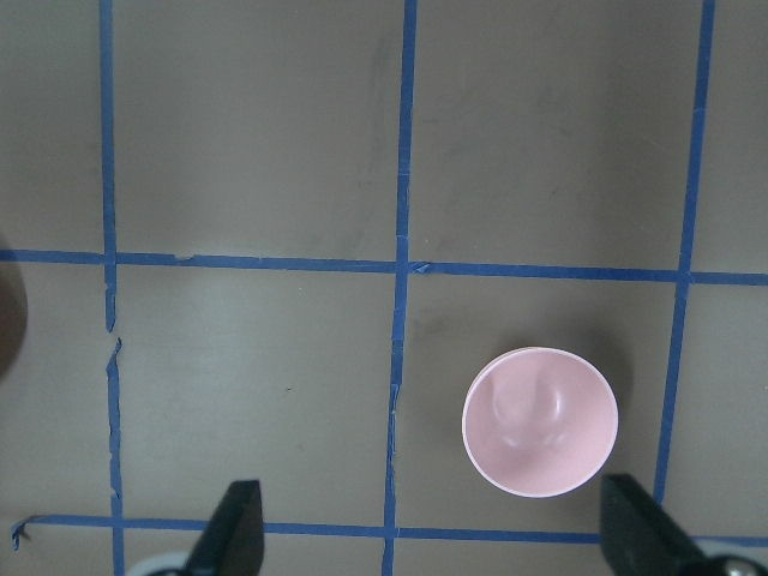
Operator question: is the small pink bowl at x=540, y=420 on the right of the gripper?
yes
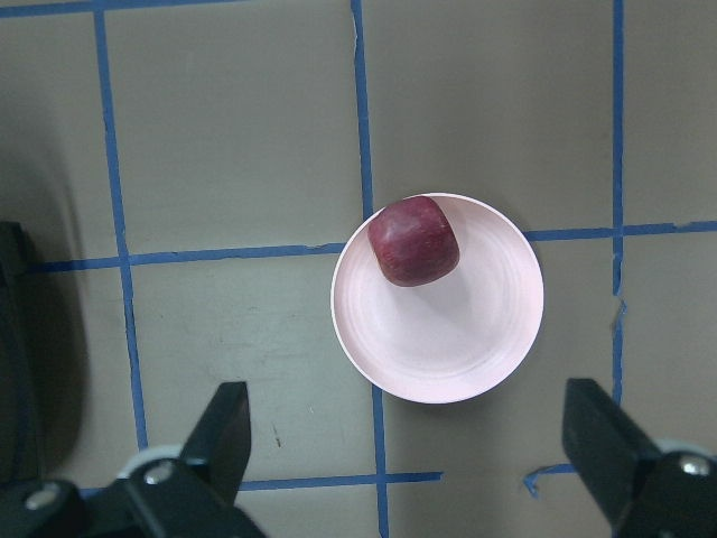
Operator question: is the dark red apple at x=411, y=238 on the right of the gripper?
yes
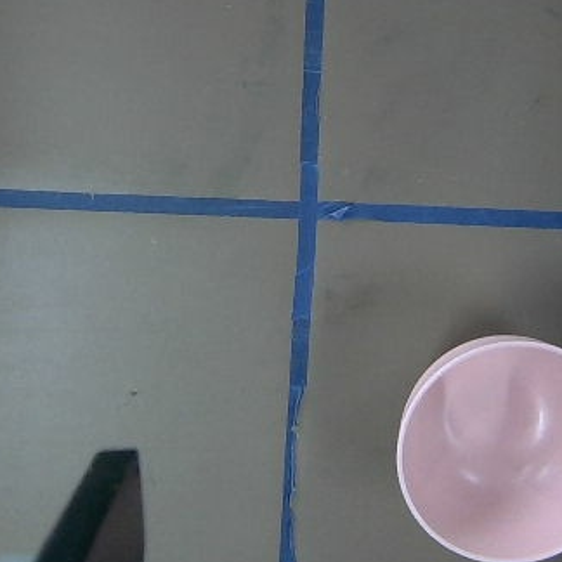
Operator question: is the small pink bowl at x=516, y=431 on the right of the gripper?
yes
